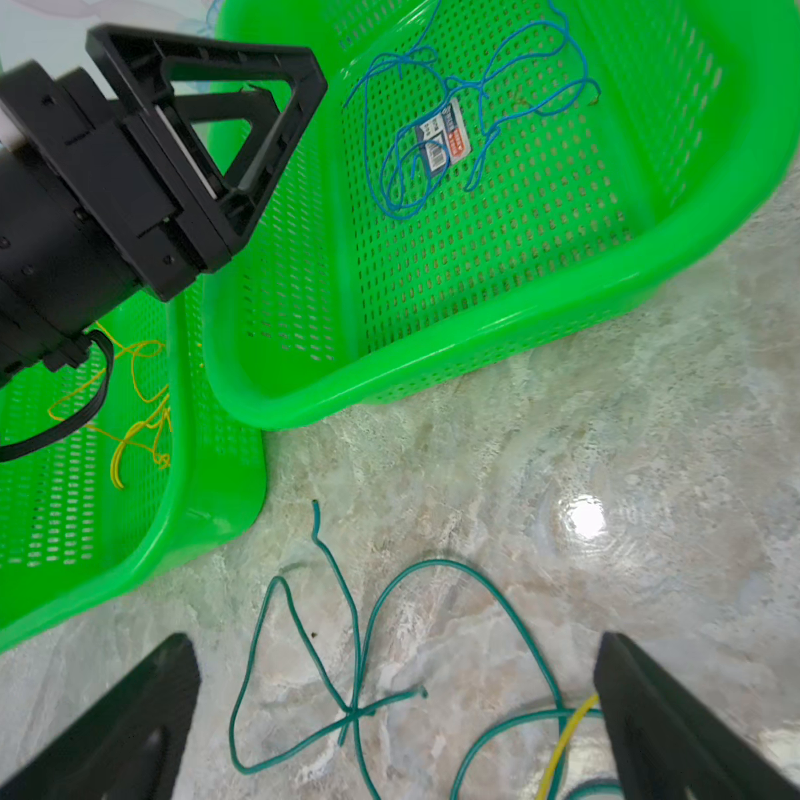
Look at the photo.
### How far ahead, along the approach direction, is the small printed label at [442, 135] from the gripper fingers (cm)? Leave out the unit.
31.5

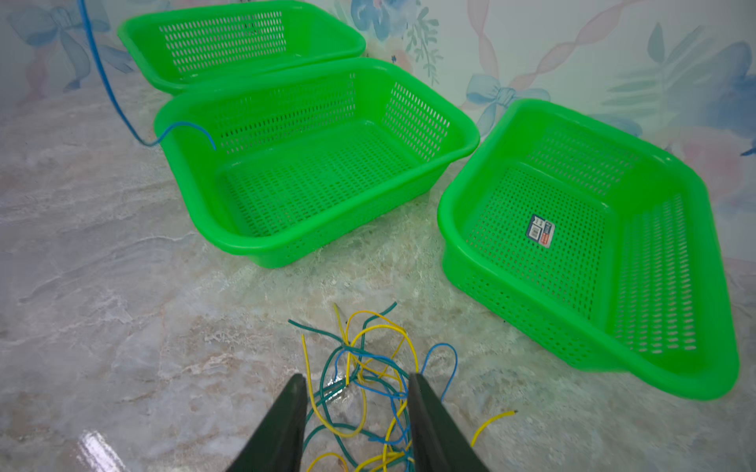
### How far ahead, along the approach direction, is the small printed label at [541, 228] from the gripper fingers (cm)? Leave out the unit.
31.9

